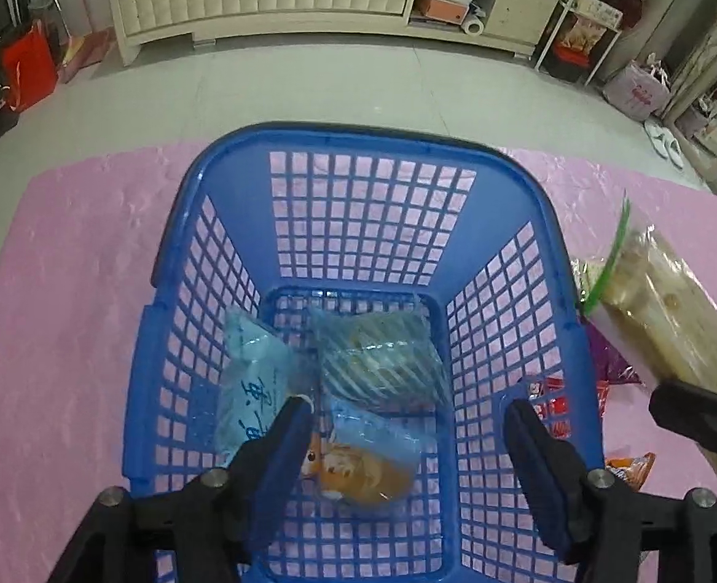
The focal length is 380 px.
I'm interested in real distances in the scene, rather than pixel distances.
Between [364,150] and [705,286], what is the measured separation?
14.88 inches

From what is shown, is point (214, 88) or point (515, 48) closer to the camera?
point (214, 88)

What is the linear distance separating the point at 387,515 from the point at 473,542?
0.180 ft

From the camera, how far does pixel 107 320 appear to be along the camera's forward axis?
20.4cm

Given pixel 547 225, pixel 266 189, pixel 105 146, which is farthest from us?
pixel 105 146

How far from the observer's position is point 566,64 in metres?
1.14

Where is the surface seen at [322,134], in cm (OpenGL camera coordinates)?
(-1.8, 7.1, -16.1)

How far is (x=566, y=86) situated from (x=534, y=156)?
1.35m

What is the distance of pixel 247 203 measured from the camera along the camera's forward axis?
7.29 inches

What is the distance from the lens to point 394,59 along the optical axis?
43.47 inches

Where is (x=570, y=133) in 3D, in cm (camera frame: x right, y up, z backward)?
(70.8, 55.5, -106.5)

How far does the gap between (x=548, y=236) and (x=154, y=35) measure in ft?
4.62

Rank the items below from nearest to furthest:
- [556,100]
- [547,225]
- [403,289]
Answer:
[547,225], [403,289], [556,100]

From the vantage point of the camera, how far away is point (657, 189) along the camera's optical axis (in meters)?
0.33

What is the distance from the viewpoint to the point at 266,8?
37.52 inches

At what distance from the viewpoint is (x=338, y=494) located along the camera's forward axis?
18.5cm

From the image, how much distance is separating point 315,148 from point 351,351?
0.11 m

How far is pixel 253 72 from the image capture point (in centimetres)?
100.7

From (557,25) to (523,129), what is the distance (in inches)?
22.01

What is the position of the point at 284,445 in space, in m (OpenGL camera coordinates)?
(-0.020, -0.040, -0.093)

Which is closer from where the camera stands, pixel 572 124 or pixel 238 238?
pixel 238 238

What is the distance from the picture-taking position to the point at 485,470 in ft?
0.61
